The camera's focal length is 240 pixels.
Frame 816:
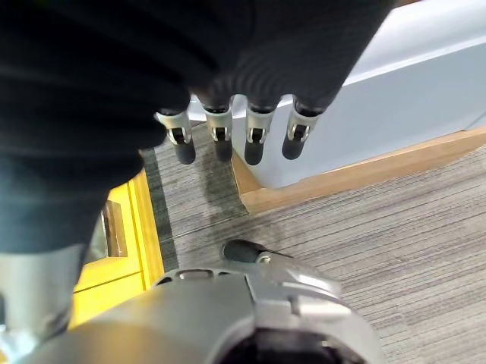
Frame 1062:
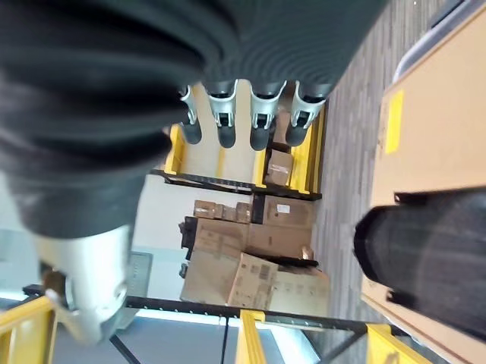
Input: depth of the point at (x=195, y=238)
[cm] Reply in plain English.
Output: Its depth is about 180.3 cm.
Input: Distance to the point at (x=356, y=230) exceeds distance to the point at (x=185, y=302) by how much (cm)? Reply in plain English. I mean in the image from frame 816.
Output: About 51.7 cm.
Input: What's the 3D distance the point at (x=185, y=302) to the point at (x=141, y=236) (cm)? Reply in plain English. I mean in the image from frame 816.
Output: It's about 33.0 cm.
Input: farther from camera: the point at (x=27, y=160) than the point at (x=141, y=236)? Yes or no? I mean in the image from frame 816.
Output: No
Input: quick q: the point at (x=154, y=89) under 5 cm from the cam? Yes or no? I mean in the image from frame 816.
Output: No
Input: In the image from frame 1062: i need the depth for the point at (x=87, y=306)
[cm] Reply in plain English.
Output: 8.8 cm from the camera.
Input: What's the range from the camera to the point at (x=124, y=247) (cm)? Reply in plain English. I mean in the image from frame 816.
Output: It's about 40.2 cm away.
